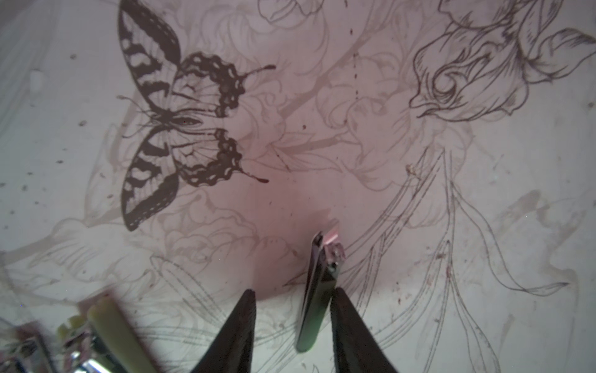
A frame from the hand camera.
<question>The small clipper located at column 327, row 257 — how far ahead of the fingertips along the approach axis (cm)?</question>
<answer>0.6 centimetres.</answer>
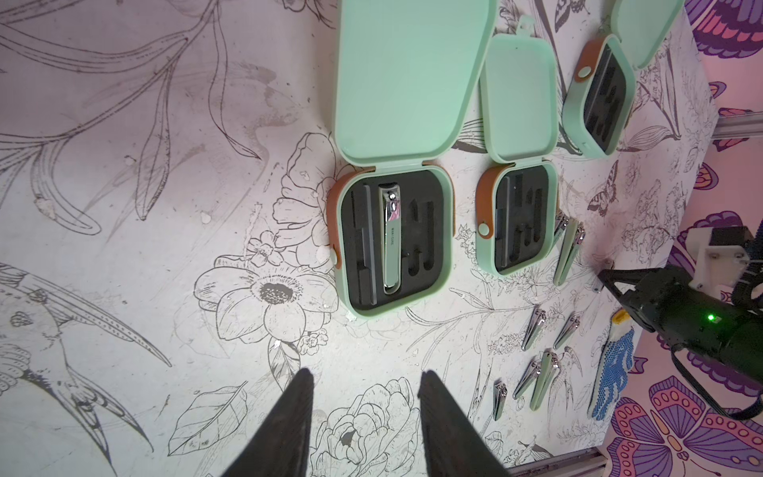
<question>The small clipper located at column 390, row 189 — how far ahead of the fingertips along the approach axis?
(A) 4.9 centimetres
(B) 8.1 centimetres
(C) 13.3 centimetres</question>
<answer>C</answer>
